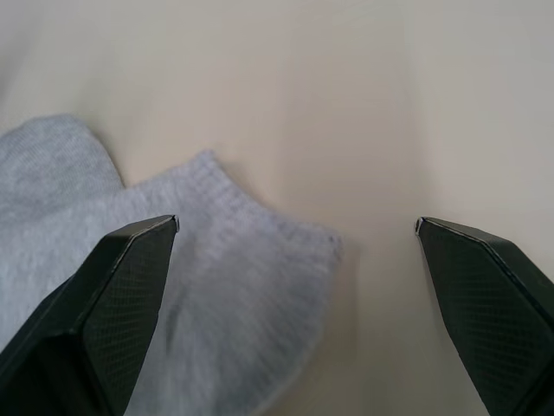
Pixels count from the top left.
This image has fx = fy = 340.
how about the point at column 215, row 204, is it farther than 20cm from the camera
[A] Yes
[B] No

B

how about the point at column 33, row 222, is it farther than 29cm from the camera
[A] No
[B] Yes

A

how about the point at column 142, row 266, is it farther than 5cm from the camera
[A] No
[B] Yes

B

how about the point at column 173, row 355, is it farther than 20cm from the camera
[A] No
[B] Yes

A

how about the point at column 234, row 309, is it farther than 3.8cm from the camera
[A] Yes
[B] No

A

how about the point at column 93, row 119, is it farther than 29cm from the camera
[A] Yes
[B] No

B

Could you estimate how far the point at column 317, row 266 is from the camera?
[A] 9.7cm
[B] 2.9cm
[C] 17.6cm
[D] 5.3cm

A

